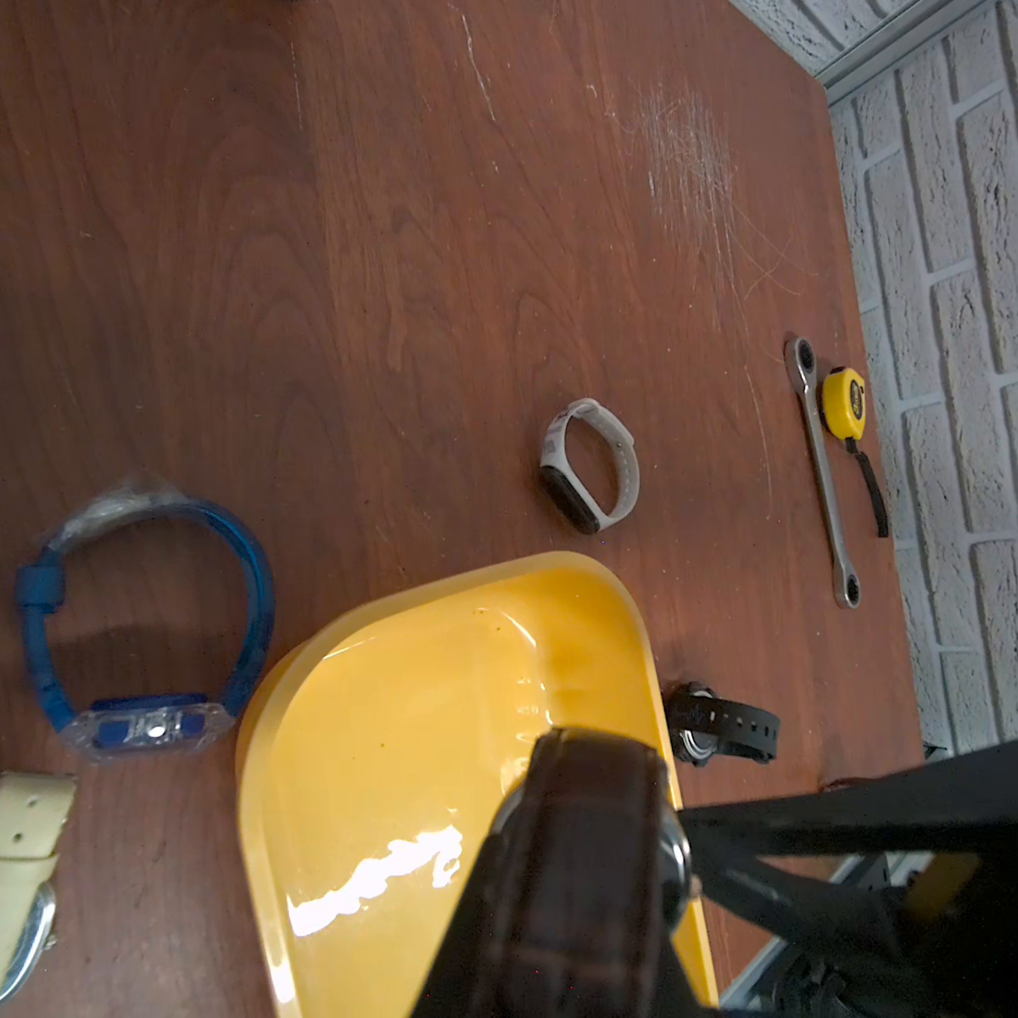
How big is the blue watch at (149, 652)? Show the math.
Real size ≈ 7.7 cm
Endpoints: (133, 490), (160, 749)
Size in the image = sqrt((160 - 133)^2 + (749 - 490)^2) = 260 px
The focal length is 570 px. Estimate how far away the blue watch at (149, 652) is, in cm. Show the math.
Distance from the camera = focal length * real size / size in the image = 570 * 7.7 / 260 = 16.9 cm
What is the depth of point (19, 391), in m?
0.175
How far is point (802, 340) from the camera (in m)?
0.513
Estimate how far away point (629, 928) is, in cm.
6.6
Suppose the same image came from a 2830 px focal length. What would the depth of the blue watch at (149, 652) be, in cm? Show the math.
Distance from the camera = focal length * real size / size in the image = 2830 * 7.7 / 260 = 83.8 cm
